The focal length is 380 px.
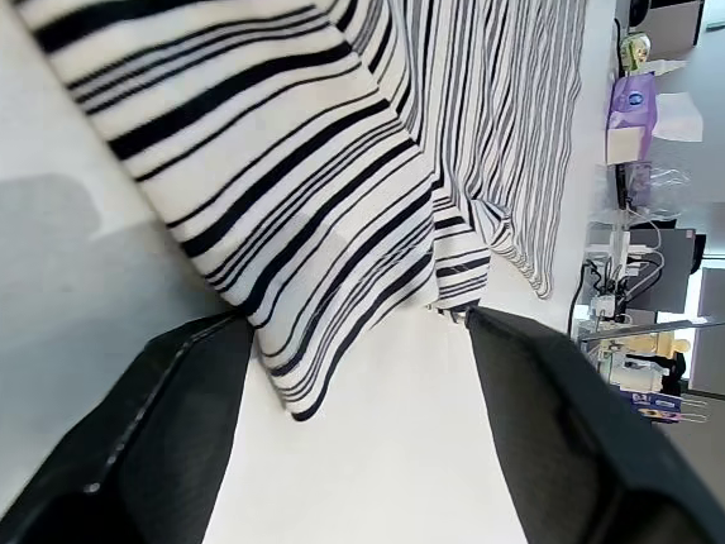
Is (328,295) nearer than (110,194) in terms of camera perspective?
No

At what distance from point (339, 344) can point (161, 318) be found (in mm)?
43

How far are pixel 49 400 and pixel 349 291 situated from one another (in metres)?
0.070

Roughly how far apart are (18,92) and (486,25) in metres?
0.202

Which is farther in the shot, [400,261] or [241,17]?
[400,261]

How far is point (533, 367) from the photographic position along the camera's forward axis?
2.60 inches

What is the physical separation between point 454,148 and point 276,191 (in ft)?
0.388

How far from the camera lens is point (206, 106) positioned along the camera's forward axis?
0.075m

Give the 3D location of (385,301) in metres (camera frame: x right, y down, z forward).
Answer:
(0.007, 0.009, 0.121)

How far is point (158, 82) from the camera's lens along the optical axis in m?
0.070

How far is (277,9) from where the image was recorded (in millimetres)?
84

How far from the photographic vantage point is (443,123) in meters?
0.168

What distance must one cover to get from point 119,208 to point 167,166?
0.013 metres

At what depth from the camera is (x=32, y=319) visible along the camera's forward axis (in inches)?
2.70

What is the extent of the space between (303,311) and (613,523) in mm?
73

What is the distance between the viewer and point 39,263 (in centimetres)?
6.9

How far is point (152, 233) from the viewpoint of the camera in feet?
0.264

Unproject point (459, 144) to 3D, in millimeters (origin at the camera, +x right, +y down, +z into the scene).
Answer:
(46, -60, 185)

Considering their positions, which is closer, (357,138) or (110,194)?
(110,194)

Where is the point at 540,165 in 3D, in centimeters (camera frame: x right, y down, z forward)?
(14.7, -8.8, 32.2)

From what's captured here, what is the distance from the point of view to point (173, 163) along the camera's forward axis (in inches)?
2.93
